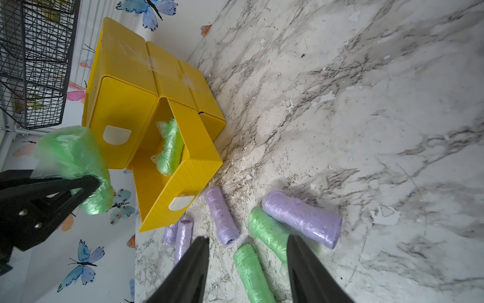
Relative to the gripper, is the smooth yellow plastic chest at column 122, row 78 on the left? yes
Give me the range from the camera to the smooth yellow plastic chest. Answer in millimeters. Number only. 244
From the hand camera, give the smooth yellow plastic chest's vertical offset from the gripper centerline. Answer in millimeters. up 65
